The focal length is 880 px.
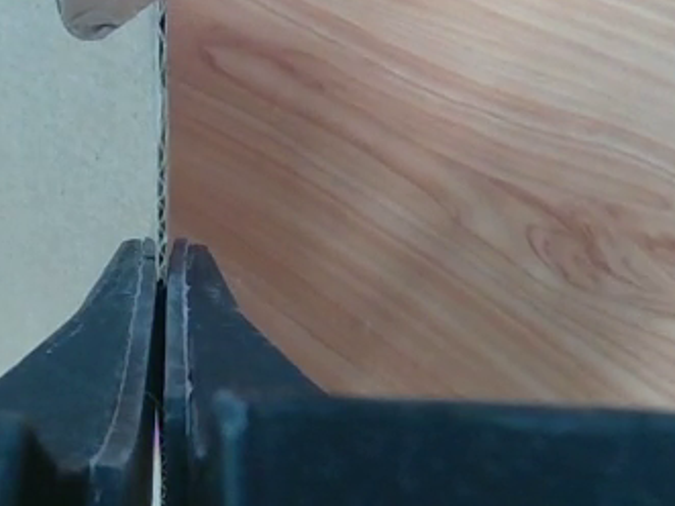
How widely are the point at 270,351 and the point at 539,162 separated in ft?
0.618

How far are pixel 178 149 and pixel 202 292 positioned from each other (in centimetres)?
18.8

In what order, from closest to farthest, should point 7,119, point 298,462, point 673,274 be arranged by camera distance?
1. point 298,462
2. point 7,119
3. point 673,274

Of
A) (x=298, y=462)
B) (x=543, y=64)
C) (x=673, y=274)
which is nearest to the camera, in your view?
(x=298, y=462)

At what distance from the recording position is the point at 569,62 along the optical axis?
0.277m

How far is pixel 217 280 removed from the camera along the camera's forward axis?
4.87 inches

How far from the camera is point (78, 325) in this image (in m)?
0.102

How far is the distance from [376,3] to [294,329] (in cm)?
11.3

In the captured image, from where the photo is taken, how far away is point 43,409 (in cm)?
7.8

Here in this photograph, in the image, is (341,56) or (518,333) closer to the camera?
(518,333)

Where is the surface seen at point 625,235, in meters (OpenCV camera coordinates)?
(0.077, -0.006, 0.261)

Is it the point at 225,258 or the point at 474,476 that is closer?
the point at 474,476

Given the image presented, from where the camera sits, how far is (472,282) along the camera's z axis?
26.6 cm

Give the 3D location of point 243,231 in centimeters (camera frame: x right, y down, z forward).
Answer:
(-3.1, -0.7, 28.3)

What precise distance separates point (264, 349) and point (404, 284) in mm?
172

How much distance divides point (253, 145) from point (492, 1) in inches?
3.50

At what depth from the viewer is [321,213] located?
0.919 ft

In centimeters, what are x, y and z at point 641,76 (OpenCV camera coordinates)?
(8.6, -5.2, 27.2)

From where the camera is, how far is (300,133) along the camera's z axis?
0.947ft

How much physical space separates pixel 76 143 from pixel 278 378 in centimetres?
8.6

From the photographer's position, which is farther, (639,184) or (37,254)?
(639,184)

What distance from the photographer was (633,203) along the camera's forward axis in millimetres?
263

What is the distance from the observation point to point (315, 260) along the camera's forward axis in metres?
0.277
